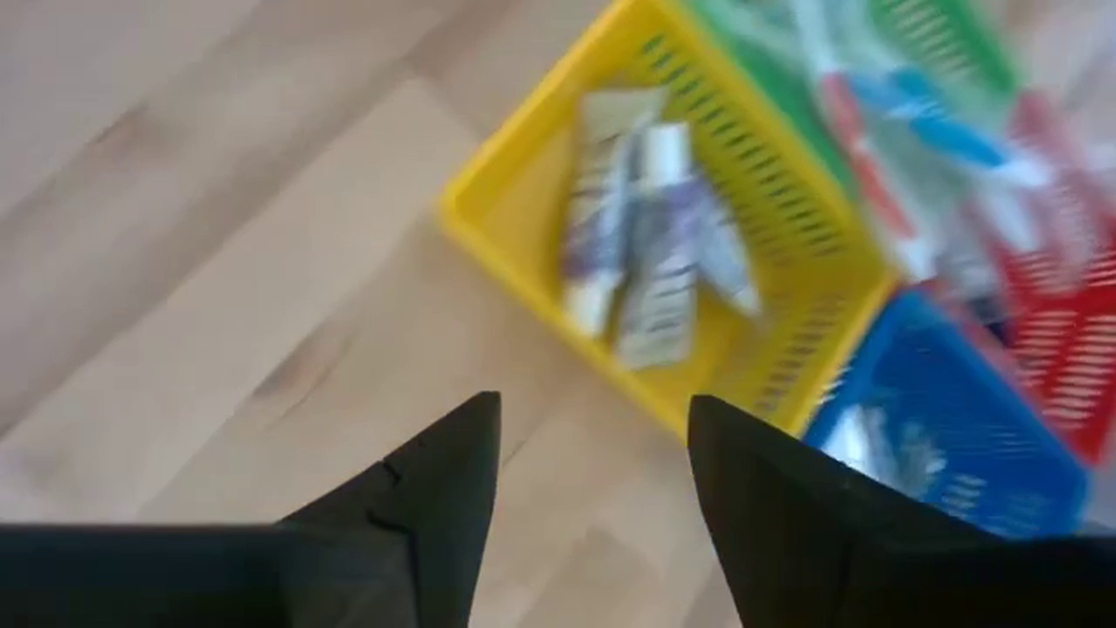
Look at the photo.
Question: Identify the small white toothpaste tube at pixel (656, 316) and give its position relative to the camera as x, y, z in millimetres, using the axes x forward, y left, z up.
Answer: (233, -43, 1)

